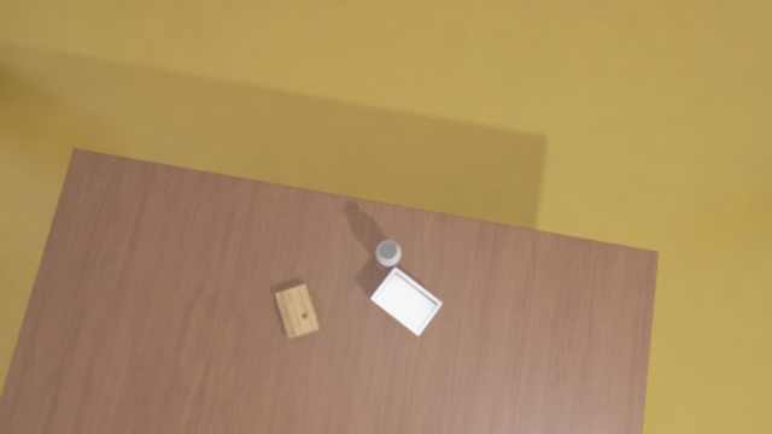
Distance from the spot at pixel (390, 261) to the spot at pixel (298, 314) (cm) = 20.8
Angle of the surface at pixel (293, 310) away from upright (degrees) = 90
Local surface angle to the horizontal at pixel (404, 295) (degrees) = 0
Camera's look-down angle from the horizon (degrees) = 79
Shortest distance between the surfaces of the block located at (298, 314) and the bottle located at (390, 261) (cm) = 14.2
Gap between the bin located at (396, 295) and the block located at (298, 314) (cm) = 11.0
